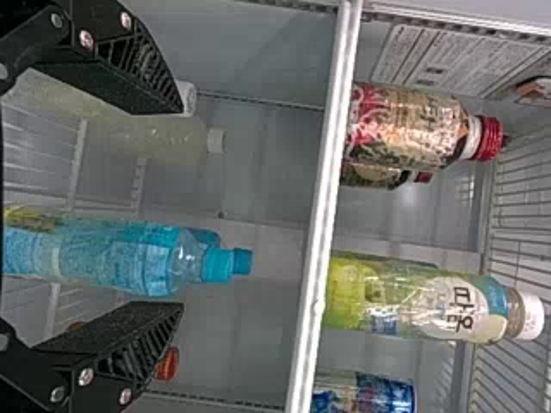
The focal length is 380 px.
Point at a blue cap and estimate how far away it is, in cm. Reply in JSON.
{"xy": [217, 269], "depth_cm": 32.0}
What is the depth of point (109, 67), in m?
0.131
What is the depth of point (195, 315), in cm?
59.8
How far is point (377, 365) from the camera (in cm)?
60.3
